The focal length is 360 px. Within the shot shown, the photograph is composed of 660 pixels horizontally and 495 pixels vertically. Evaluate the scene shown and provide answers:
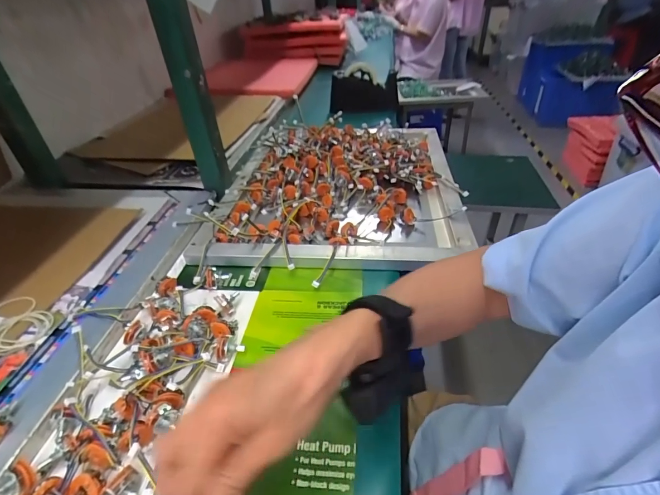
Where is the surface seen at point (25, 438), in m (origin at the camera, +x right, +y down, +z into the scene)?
(-0.269, 0.169, 0.315)

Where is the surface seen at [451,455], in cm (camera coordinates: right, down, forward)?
(14.9, 25.6, 43.9)

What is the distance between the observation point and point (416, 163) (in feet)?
2.267

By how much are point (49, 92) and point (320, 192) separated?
2.272 ft

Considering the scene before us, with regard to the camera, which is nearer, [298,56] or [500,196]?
[500,196]

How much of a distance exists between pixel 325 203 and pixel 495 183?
0.868 meters

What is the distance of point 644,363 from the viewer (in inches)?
8.21

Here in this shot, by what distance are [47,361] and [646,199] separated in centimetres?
56.1

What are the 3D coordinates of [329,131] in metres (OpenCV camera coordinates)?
(-0.002, -0.261, 0.806)

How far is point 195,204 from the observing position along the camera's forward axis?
628 millimetres

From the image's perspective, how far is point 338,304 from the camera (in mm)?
448

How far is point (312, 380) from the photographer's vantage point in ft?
0.734

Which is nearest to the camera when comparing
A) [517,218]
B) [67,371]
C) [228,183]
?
[67,371]

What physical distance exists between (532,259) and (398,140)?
494mm

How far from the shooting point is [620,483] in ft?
0.683

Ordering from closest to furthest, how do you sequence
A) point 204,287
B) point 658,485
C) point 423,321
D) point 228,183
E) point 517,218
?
point 658,485 → point 423,321 → point 204,287 → point 228,183 → point 517,218

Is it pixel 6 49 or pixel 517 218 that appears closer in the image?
pixel 6 49

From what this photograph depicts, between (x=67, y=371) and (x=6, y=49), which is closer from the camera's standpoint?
(x=67, y=371)

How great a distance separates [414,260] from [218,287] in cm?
26.8

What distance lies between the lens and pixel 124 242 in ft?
1.746

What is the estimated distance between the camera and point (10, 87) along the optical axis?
2.005 feet

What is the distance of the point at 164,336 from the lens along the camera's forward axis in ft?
1.306

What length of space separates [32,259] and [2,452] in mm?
485
